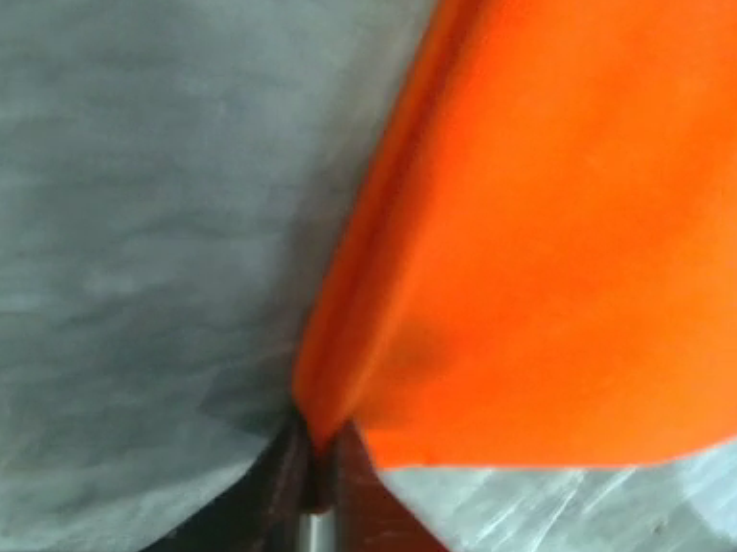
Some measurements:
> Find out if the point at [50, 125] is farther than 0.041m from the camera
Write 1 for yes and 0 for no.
1
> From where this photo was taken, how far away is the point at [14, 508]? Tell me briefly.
It's 0.122m away.
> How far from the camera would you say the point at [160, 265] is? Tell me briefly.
That's 0.108m.
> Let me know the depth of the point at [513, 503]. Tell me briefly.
The point at [513, 503] sits about 0.227m away.
